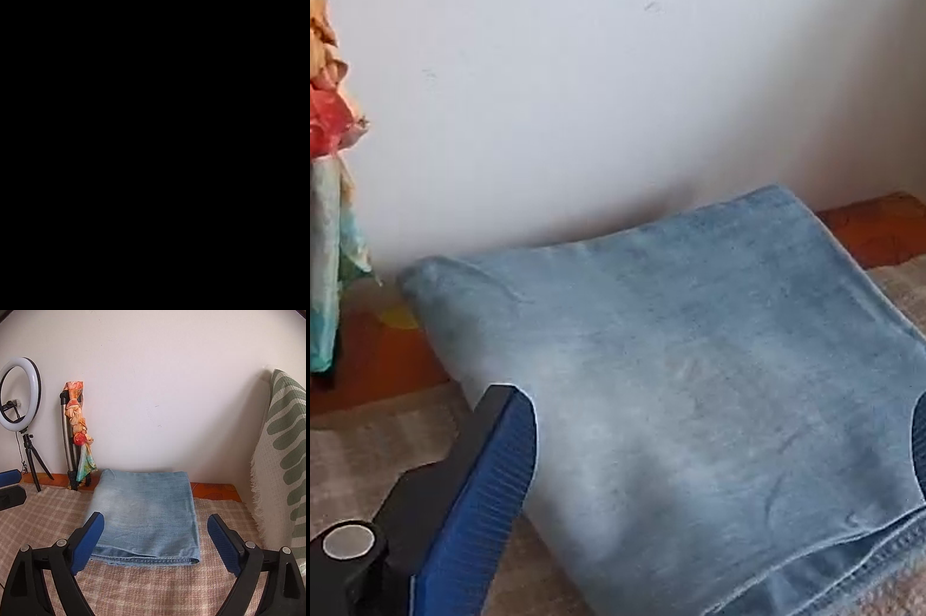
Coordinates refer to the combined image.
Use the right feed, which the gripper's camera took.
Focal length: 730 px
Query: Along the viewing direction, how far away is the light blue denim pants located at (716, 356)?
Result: 15.2in
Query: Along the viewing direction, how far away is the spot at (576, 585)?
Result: 11.3in
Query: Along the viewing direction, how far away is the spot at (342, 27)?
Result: 13.6in
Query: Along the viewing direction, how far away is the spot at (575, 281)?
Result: 16.5in
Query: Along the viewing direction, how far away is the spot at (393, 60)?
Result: 14.5in
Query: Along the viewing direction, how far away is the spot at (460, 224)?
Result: 17.6in
